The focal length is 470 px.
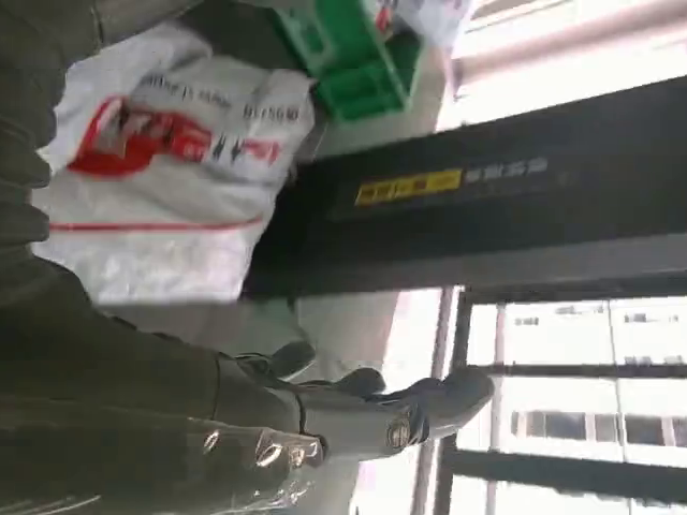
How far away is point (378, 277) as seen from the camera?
335 mm

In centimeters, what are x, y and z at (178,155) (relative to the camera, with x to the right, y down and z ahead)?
(-9.3, -5.8, 26.8)

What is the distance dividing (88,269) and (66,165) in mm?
54

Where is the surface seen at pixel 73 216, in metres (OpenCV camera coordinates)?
(-0.133, -0.020, 0.235)

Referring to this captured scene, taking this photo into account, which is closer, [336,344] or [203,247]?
[203,247]

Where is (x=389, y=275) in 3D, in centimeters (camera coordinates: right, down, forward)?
(3.3, 1.3, 33.0)

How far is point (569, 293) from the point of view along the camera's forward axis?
7.882 feet

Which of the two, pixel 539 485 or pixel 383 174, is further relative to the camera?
pixel 539 485

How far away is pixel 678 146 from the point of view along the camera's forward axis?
0.267m

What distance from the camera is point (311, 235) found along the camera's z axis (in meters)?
0.379

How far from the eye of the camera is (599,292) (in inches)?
92.49

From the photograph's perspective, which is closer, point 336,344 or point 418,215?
point 418,215

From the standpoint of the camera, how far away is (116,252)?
0.252 m

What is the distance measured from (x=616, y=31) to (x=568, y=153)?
2480 mm

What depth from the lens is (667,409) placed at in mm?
2072

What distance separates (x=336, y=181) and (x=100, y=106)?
20.2 centimetres

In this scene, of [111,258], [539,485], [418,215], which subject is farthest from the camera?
[539,485]

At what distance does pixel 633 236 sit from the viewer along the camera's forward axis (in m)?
0.248

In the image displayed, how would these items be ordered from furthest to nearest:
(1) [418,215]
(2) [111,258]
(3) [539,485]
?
(3) [539,485] → (1) [418,215] → (2) [111,258]

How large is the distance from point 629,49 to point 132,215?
2.641 m

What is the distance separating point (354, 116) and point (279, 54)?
0.145 meters

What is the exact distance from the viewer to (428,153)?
37.3 centimetres

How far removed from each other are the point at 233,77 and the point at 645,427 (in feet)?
8.206
